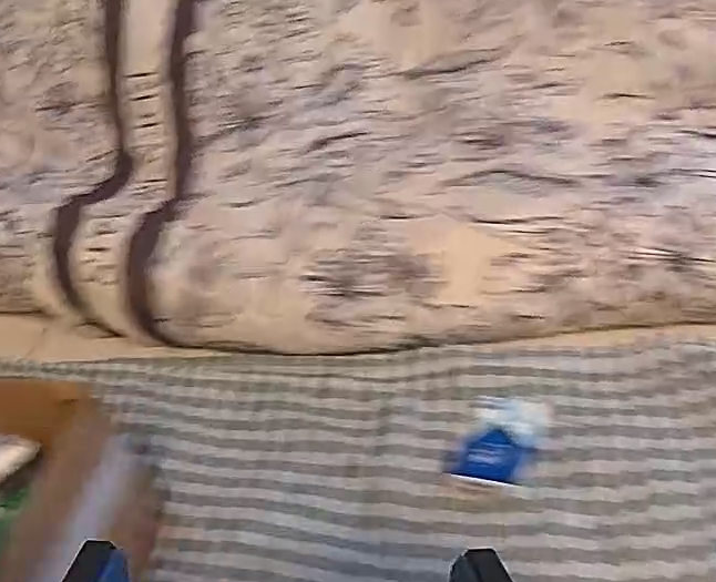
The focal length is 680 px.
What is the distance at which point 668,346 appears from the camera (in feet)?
1.612

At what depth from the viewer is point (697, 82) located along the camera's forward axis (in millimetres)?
597

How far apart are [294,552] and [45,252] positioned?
40.0 centimetres

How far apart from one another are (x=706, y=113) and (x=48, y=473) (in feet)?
2.066

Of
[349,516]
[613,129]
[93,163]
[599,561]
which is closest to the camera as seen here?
[599,561]

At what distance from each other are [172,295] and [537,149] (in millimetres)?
356

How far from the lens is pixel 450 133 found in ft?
2.166

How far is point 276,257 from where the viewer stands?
0.593m

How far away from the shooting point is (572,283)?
0.519 meters

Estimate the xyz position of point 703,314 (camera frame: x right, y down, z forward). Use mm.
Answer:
(278, 11, 501)

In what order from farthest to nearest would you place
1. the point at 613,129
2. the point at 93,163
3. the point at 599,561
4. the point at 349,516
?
the point at 93,163
the point at 613,129
the point at 349,516
the point at 599,561

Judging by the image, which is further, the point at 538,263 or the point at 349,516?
the point at 538,263

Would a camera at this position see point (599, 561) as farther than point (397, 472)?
No

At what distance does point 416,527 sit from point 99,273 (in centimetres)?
38.5

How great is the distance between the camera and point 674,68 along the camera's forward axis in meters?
0.609

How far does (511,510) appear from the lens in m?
0.424

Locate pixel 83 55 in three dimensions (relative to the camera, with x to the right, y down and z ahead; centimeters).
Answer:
(-34.7, -31.7, 80.6)

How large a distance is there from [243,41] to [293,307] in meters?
0.385

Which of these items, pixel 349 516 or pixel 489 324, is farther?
pixel 489 324

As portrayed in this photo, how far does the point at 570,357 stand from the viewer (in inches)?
20.30

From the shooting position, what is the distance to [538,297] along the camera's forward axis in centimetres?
52.8

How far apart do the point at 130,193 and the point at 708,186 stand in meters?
0.602

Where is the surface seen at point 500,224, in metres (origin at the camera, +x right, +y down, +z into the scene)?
(0.115, -0.055, 0.542)
